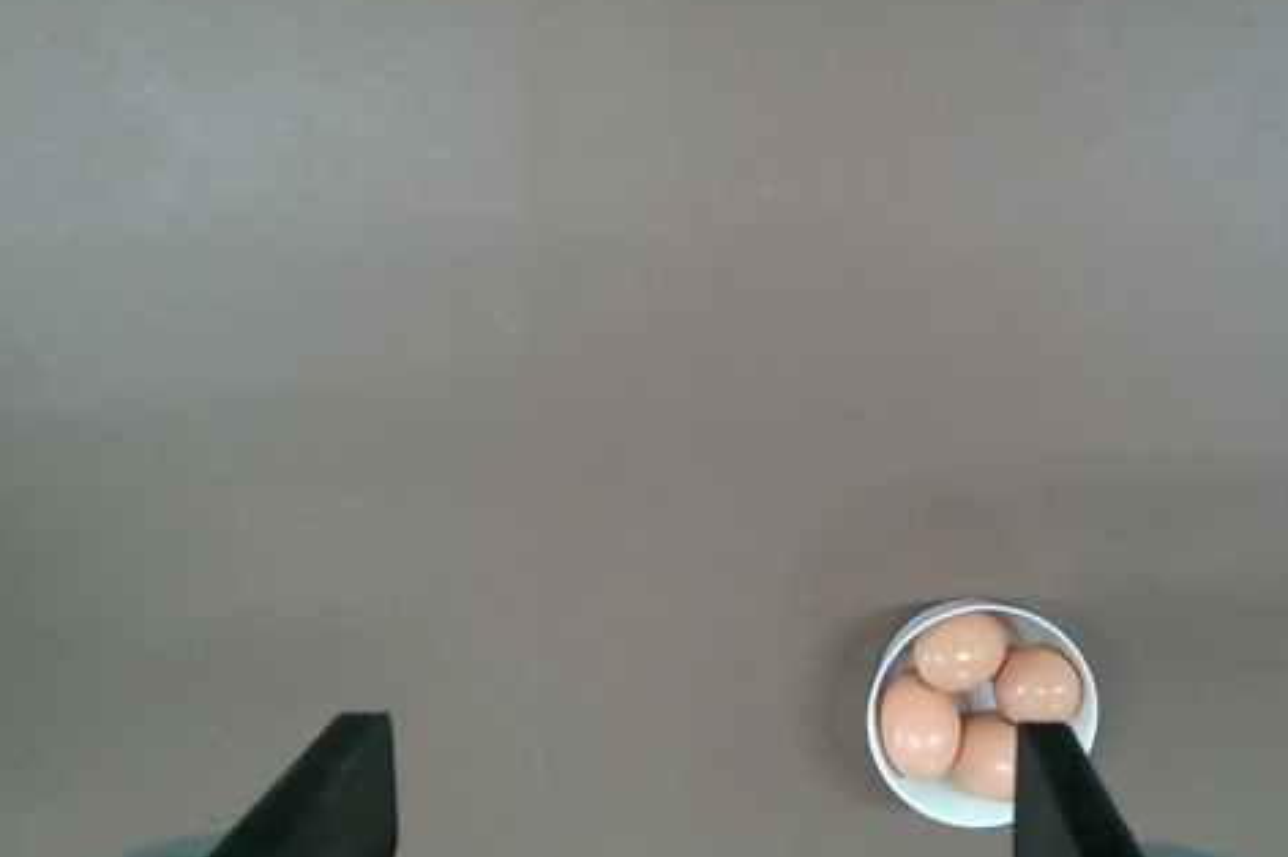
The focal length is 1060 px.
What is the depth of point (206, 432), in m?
0.552
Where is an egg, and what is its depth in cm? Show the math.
Position in the image: (956, 653)
Edges: (919, 673), (1002, 631)
Apparent size = √((1002 - 919)² + (673 - 631)²) = 93 px
True size ≈ 4.8 cm
Distance = focal length · true size / apparent size = 1060 · 4.8 / 93 = 54.7 cm
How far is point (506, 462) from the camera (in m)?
0.558
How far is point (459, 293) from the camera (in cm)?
54.8
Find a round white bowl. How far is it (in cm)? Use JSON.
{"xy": [937, 803], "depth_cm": 53.7}
